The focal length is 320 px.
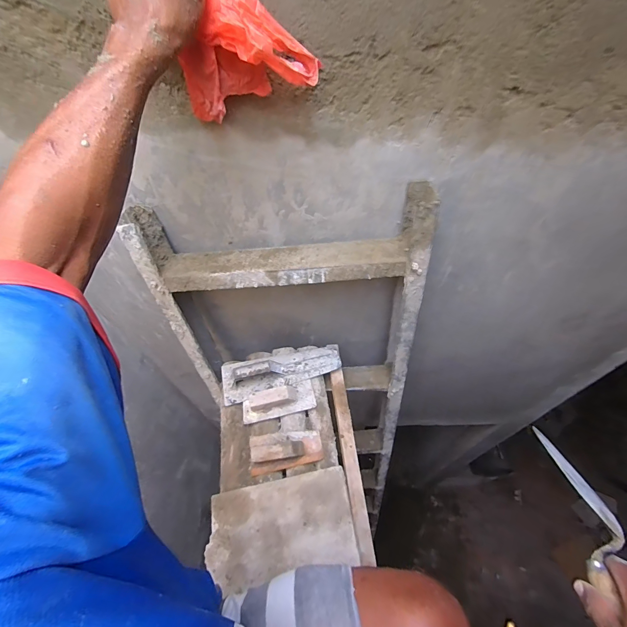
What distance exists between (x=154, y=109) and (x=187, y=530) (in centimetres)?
132.1

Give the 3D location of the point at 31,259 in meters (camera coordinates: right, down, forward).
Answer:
(-0.205, -0.039, 0.229)

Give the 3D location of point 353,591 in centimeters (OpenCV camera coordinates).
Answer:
(4.2, 29.3, 33.2)

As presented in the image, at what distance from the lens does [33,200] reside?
22.8cm

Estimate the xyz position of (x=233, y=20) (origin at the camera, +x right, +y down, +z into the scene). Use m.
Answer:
(-0.080, -0.293, 0.316)

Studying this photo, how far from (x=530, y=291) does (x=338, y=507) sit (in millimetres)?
660

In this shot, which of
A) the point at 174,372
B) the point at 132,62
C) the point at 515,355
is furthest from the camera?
the point at 174,372

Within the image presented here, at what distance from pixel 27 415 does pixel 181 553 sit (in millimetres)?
1227

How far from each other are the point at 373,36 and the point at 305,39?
8.1 cm

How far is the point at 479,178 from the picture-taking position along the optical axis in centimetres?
52.6

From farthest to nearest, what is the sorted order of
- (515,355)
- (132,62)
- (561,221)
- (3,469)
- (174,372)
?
(174,372), (515,355), (561,221), (132,62), (3,469)

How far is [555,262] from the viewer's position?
68.1 centimetres

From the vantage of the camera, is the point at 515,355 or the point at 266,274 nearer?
the point at 266,274

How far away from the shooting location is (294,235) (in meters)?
0.612

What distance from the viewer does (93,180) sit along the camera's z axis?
255 mm

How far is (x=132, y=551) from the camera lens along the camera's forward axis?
0.226 metres

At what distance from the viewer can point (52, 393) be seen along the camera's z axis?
20.0 centimetres

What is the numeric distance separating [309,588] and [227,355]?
0.676 meters

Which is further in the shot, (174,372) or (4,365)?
(174,372)

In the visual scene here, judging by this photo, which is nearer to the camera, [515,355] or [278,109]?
[278,109]

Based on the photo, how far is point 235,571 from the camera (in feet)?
1.994

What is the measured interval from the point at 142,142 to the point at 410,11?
389 mm

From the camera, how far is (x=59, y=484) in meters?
0.188
